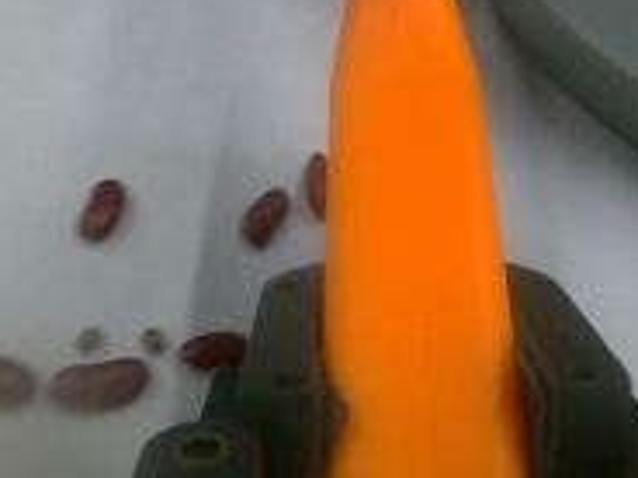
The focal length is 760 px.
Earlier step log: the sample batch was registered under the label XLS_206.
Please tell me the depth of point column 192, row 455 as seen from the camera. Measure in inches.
2.8 inches
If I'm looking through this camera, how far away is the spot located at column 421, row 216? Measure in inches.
3.3 inches
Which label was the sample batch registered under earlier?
The sample batch was registered under the label XLS_206.
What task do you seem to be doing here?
I seem to be using an orange tool on the beans scattered over a pale surface.
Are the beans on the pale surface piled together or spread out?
Spread out
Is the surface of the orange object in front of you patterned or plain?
Plain, solid orange
